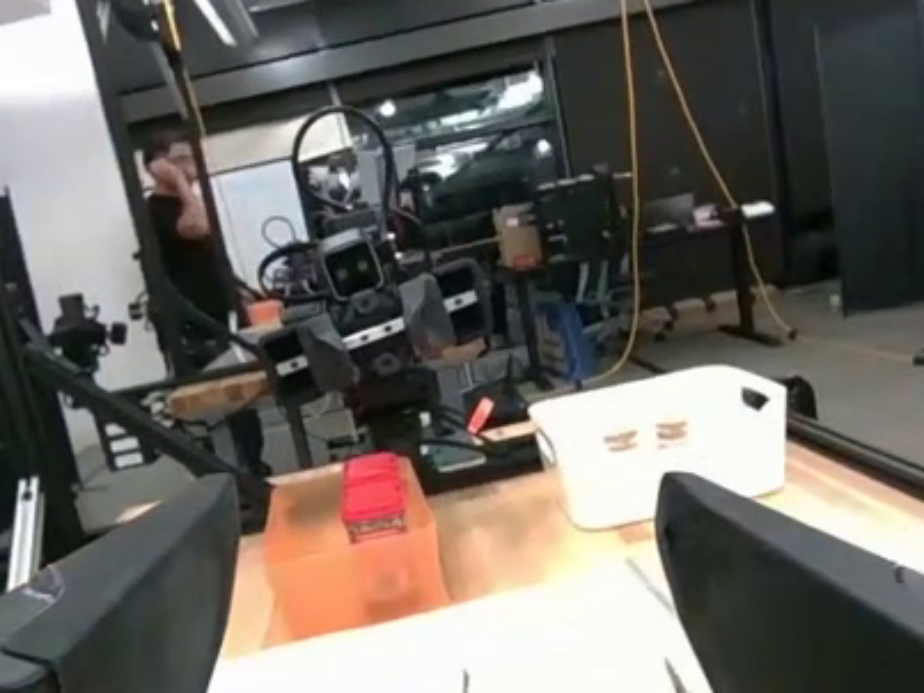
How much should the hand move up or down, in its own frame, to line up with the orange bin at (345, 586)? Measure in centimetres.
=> down by 26.0cm
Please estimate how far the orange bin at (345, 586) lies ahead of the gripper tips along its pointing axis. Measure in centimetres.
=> 34.4cm
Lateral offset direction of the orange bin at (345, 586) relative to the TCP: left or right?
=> left
